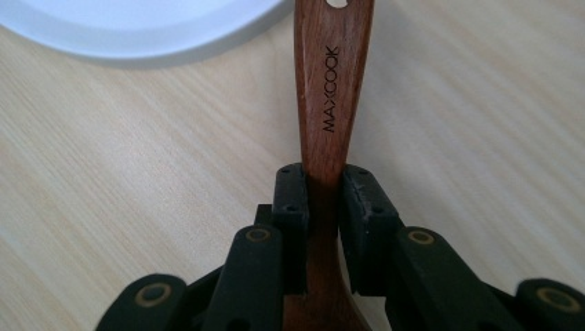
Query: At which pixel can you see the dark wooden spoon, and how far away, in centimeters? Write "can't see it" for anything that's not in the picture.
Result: (x=330, y=88), 9cm
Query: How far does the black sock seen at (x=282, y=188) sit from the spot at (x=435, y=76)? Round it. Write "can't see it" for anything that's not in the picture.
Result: can't see it
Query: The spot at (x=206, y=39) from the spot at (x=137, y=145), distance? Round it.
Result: Around 6cm.
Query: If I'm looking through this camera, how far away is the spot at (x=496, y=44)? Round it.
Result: About 13cm from the camera.
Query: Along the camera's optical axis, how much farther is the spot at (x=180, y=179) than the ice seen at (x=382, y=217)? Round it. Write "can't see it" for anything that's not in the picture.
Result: can't see it
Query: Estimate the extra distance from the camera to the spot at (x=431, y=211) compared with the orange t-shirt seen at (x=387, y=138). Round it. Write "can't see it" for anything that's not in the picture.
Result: can't see it
